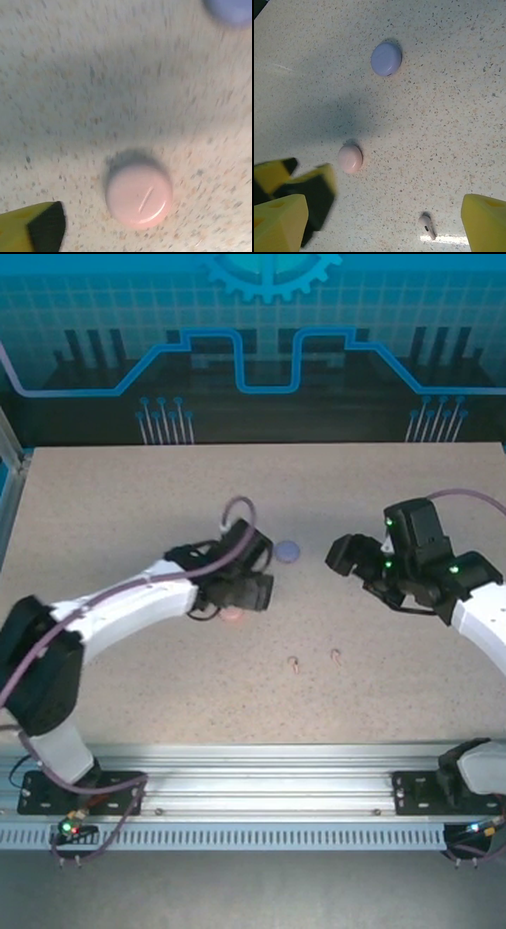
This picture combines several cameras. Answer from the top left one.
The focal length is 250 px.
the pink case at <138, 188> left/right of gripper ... Left.
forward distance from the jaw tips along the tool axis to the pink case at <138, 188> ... 3in.
